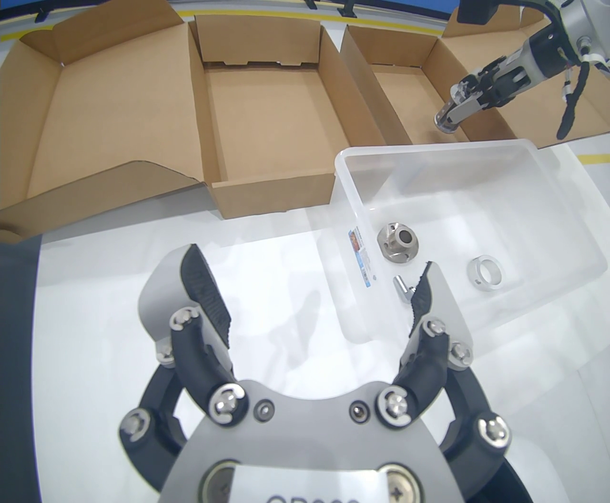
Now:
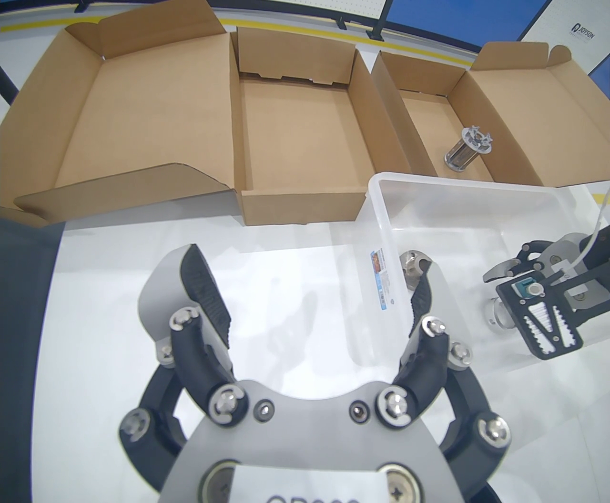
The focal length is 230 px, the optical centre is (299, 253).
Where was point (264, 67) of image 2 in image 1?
[228, 54]
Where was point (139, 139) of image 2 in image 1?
[104, 142]
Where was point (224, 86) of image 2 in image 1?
[185, 78]
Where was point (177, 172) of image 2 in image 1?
[140, 171]
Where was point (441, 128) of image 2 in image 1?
[417, 100]
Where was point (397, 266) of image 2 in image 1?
[373, 241]
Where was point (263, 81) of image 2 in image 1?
[229, 69]
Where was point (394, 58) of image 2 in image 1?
[363, 31]
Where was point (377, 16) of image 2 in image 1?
out of view
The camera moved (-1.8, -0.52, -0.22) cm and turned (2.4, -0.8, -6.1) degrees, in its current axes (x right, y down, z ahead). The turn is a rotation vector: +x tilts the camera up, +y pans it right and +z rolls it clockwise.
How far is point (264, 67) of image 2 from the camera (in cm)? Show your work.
Match in image 1: (228, 54)
Lens distortion: too large to triangulate
Depth by eye ≈ 37.7 cm
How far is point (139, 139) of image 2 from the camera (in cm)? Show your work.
Match in image 1: (104, 142)
Lens distortion: too large to triangulate
Depth by eye ≈ 25.7 cm
